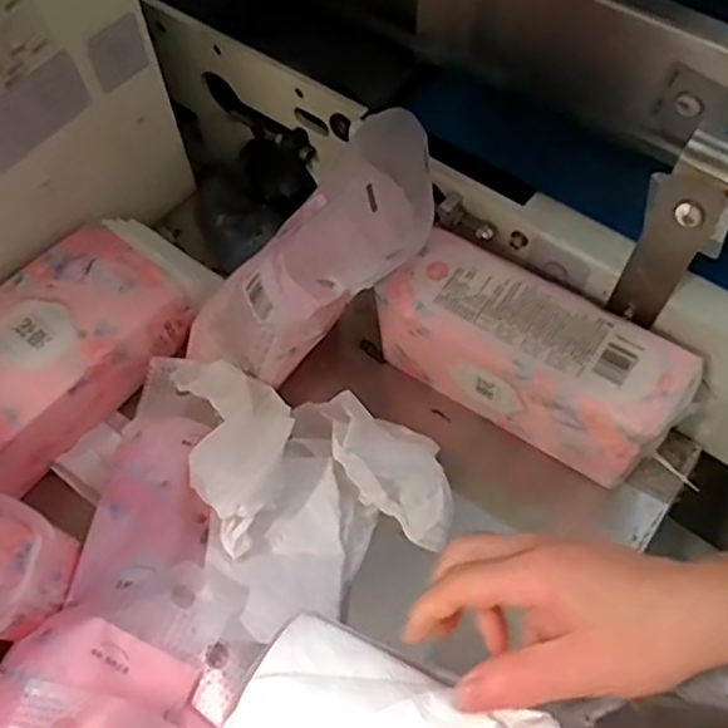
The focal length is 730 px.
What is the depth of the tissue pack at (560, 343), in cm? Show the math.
Edge pixels: (388, 276), (668, 432)
Real span ≈ 27.6 cm
Span in pixels = √((668 − 388)² + (432 − 276)²) = 321 px
Distance from the camera = focal length × real span / span in pixels = 730 × 27.6 / 321 = 62.8 cm
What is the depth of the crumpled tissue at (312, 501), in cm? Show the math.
Edge pixels: (262, 382), (262, 644)
Real span ≈ 22.4 cm
Span in pixels = 644 − 382 = 262 px
Distance from the camera = focal length × real span / span in pixels = 730 × 22.4 / 262 = 62.4 cm
